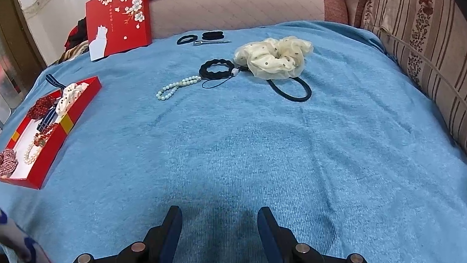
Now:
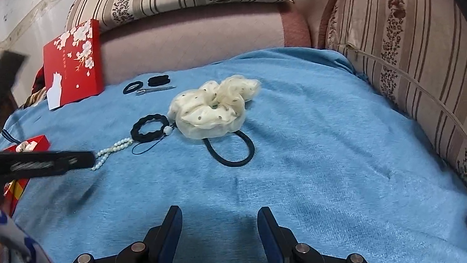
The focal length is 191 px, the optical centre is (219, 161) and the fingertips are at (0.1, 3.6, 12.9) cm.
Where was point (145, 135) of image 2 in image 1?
[215, 73]
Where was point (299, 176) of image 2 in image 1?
[345, 115]
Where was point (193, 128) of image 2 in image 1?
[261, 70]
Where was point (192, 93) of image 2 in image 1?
[258, 44]
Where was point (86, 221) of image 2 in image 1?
[162, 136]
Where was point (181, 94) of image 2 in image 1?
[249, 44]
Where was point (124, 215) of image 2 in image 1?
[204, 130]
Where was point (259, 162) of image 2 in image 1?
[315, 101]
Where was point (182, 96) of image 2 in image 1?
[250, 45]
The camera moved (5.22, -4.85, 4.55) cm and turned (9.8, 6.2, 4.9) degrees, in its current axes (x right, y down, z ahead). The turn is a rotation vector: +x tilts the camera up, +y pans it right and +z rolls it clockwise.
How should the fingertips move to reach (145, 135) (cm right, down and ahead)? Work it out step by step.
Match in image 1: (215, 73)
Lens distortion: too large to triangulate
Depth by eye: about 24.2 cm
Right of the camera: about -10.0 cm
Down from the camera: about -3.5 cm
Offset = (right, down, depth) - fingertips = (-10.0, -3.5, 24.2) - (0.1, 3.6, 12.9) = (-10.1, -7.1, 11.3) cm
Between the fingers? no
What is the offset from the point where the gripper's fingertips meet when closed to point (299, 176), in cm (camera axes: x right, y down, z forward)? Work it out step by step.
Match in image 1: (345, 115)
Lens distortion: too large to triangulate
Depth by eye: about 17.0 cm
Right of the camera: about 7.6 cm
Down from the camera: about 1.5 cm
Offset = (right, down, depth) - fingertips = (7.6, 1.5, 17.0) - (0.1, 3.6, 12.9) = (7.5, -2.1, 4.1) cm
Between the fingers? no
